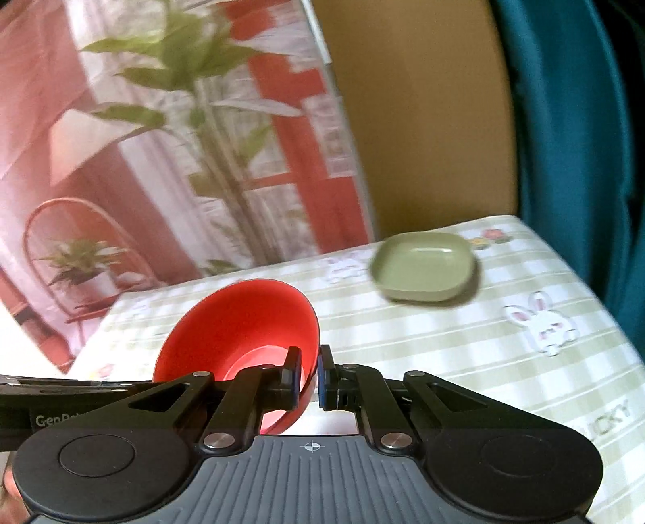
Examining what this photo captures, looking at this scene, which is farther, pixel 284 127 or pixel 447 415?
pixel 284 127

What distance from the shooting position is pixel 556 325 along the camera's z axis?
0.268 metres

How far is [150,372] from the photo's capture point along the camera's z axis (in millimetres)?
409

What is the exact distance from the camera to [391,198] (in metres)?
0.530

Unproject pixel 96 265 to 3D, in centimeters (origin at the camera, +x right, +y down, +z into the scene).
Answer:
(-58.6, -3.9, 64.7)

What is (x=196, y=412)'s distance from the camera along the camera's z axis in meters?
0.069

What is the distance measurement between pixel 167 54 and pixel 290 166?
1.032 ft

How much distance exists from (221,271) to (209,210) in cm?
16.0

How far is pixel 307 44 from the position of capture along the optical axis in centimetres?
36.6

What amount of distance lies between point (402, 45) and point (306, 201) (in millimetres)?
334

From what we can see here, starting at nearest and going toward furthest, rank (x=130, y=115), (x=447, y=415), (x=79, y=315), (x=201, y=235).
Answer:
(x=447, y=415)
(x=130, y=115)
(x=201, y=235)
(x=79, y=315)

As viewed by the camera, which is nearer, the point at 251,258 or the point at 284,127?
the point at 284,127

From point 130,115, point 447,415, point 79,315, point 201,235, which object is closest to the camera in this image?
point 447,415

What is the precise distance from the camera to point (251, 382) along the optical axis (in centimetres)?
8.3

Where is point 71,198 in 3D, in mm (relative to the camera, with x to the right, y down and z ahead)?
(-578, -195, 515)

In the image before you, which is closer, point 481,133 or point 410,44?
point 410,44

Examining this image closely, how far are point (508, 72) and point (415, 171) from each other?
10.78 inches

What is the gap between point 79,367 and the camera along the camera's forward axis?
0.468 meters

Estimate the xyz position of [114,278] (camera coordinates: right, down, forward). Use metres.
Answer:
(-0.542, -0.006, 0.675)

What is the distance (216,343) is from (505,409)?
175 mm

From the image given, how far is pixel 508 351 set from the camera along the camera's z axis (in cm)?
27.2

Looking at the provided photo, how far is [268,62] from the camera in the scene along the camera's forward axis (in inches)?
15.09

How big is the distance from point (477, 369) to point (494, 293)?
120 millimetres
